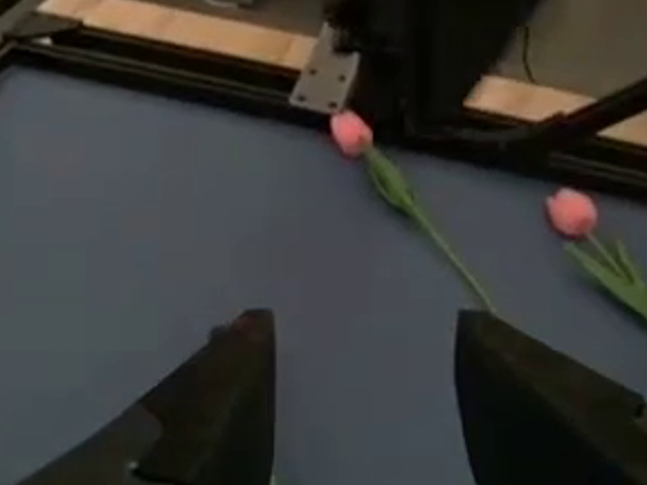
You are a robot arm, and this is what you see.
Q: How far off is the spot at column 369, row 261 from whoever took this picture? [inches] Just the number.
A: 22.1
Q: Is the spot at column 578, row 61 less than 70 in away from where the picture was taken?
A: no
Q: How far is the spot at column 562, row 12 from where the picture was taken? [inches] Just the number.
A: 118.3
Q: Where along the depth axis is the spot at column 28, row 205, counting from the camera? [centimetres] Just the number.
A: 55.9
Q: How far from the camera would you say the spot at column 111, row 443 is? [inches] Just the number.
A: 2.6
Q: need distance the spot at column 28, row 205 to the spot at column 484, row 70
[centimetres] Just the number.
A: 40.8
